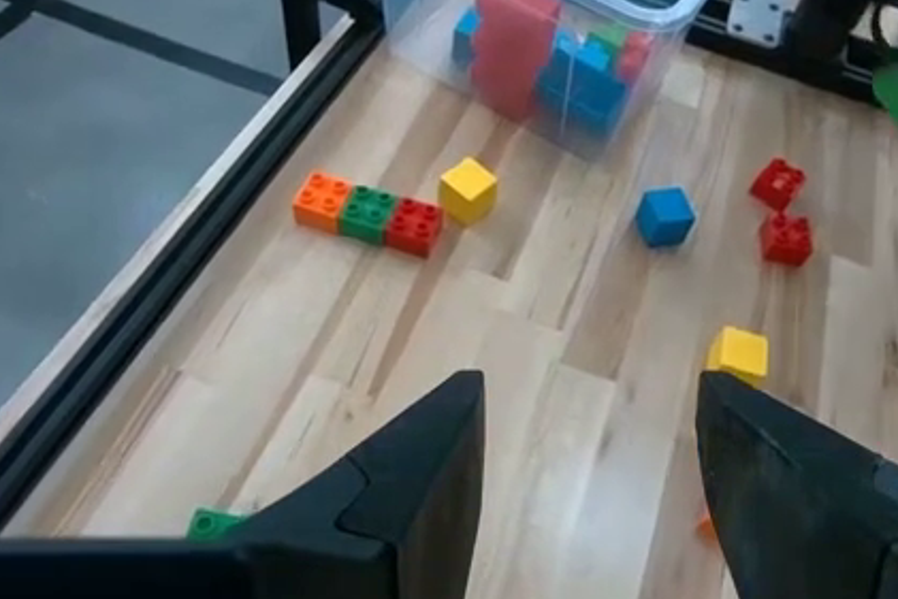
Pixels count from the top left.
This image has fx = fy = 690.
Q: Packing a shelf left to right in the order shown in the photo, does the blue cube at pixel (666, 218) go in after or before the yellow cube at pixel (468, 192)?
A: After
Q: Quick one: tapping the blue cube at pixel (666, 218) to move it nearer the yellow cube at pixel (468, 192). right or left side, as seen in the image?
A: Right
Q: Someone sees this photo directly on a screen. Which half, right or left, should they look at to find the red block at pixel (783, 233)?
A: Right
